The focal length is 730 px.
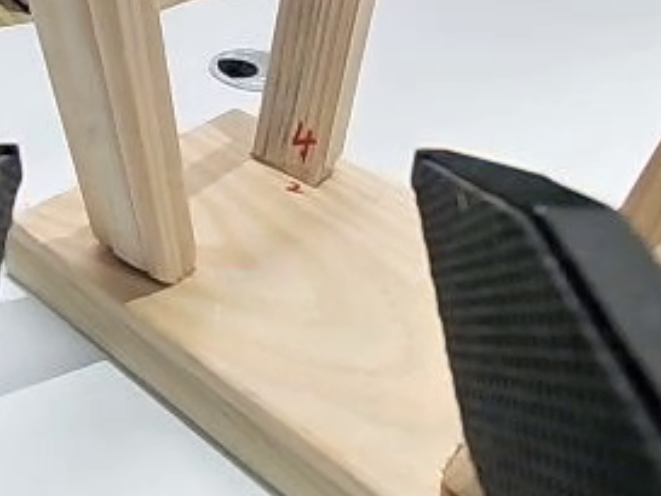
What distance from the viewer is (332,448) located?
0.696 feet

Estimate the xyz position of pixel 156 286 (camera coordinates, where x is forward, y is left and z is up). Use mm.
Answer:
(251, 60, -13)

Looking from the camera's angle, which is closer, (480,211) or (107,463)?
(480,211)

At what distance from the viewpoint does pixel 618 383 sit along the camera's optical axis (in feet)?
0.201

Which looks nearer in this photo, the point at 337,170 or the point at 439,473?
the point at 439,473

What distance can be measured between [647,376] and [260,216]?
243mm

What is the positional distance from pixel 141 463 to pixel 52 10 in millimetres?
137

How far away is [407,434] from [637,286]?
0.530ft

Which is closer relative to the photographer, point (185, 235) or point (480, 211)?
point (480, 211)

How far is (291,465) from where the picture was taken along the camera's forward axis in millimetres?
218

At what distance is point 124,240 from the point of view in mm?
240

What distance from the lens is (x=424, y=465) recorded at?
0.703 ft

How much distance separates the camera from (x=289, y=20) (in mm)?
284

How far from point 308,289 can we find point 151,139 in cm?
8.6

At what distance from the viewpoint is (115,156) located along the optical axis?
210 mm

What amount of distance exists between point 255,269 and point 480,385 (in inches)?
7.44

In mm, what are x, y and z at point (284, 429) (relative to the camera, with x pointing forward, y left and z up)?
(216, 14, -51)

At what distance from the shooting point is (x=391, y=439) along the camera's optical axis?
218mm

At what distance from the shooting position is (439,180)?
96 mm

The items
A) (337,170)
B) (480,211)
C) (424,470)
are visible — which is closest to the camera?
(480,211)

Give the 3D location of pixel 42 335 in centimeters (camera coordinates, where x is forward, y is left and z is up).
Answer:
(26.0, 10.5, -3.2)

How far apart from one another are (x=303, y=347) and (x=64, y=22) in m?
0.125

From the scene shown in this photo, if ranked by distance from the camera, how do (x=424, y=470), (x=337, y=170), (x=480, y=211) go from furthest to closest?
(x=337, y=170), (x=424, y=470), (x=480, y=211)
